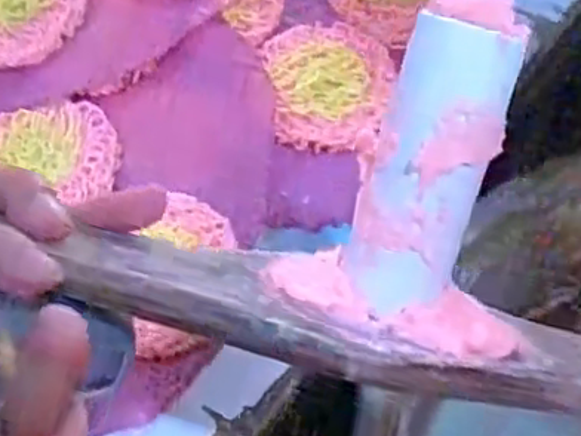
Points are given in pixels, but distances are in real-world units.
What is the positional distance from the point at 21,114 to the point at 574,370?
29.2cm

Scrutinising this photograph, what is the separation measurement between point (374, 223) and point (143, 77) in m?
0.23

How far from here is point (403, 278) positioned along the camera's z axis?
0.26 meters

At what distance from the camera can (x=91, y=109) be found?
445mm

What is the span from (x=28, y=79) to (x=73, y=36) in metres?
0.03

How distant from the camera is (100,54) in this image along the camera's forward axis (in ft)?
1.50

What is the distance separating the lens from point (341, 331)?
249mm

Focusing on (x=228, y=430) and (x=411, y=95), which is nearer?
(x=411, y=95)

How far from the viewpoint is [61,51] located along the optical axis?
1.498ft

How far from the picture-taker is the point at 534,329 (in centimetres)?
27.4

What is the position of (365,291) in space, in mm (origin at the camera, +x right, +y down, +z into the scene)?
(21, 21, 262)

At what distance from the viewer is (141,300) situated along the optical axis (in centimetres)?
25.5

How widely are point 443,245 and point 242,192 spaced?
0.19 meters

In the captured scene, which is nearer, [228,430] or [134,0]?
[228,430]

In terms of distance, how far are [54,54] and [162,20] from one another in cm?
5.9

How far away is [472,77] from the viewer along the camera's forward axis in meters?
0.24

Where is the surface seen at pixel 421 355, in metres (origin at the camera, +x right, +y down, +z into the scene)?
(0.036, 0.037, 0.249)

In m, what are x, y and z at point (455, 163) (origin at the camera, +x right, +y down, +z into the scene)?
(0.045, -0.015, 0.247)

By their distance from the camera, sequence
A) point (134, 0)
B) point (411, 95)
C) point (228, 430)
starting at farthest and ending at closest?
1. point (134, 0)
2. point (228, 430)
3. point (411, 95)

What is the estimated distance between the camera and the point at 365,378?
0.800ft

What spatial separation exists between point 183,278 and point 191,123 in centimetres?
20.0

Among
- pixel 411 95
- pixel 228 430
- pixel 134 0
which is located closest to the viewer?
pixel 411 95
